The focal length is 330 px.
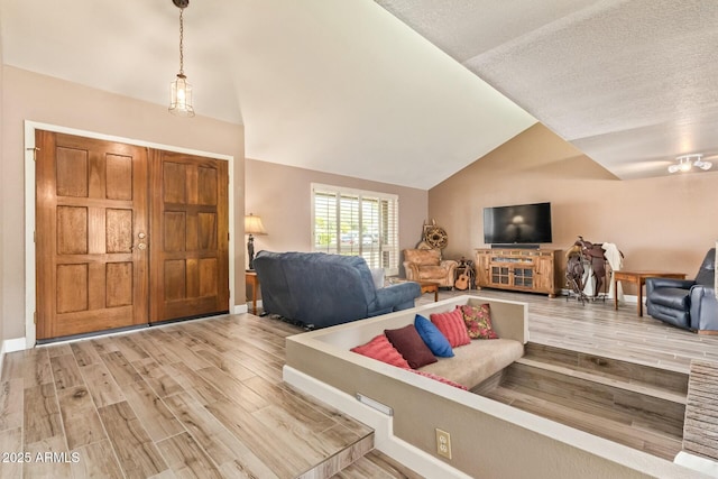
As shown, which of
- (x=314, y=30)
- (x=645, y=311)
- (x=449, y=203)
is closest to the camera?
(x=314, y=30)

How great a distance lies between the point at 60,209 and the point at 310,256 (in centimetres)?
242

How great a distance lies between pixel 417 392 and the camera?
162 centimetres

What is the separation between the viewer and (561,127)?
10.2ft

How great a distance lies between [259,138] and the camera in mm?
4883

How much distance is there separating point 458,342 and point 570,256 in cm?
369

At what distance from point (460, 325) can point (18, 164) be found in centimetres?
439

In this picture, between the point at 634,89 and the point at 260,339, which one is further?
the point at 260,339

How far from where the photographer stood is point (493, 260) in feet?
22.7

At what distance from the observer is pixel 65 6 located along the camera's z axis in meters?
2.68

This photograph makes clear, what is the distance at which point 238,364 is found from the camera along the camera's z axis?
2674mm

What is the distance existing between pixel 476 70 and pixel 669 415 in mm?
3049

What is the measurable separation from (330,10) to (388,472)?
12.4 ft

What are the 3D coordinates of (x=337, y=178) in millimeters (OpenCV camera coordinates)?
(-428, -1186, 6496)

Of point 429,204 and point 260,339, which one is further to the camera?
point 429,204

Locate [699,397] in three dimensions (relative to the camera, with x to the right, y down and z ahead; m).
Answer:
(2.52, 1.17, 2.45)

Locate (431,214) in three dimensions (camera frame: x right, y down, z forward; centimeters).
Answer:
(186, -63, 851)

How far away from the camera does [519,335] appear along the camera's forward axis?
3.52 meters

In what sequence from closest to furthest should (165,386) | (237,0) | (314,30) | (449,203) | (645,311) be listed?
(165,386) → (237,0) → (314,30) → (645,311) → (449,203)

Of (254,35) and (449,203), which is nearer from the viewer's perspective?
(254,35)

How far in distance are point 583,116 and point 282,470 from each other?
3320 millimetres

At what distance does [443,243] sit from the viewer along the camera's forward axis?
26.7ft

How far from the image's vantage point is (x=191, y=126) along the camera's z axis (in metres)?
4.04
